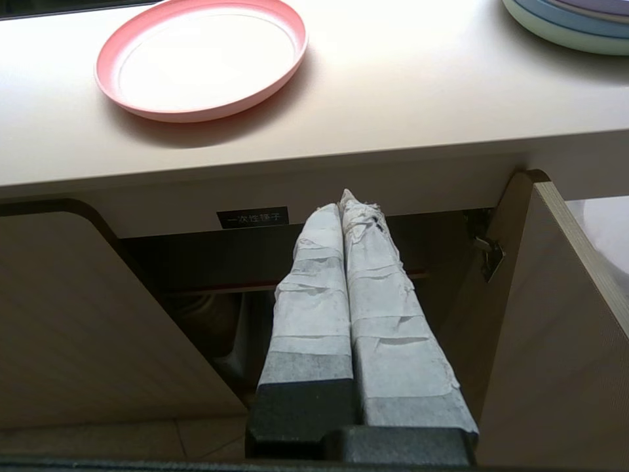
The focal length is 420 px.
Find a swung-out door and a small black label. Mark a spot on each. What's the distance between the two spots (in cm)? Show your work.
Swung-out door: pixel (548, 327), depth ≈ 36.7 cm
Small black label: pixel (251, 217), depth ≈ 39.7 cm
Gap in the image plane ≈ 28.2 cm
Depth gap = 39.7 − 36.7 = 3.0 cm
Total distance = √(gap in the image plane² + depth gap²) = √(28.2² + 3.0²) = 28.4 cm
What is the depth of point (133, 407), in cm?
97.1
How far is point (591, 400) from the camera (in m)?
0.33
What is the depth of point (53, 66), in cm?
41.5
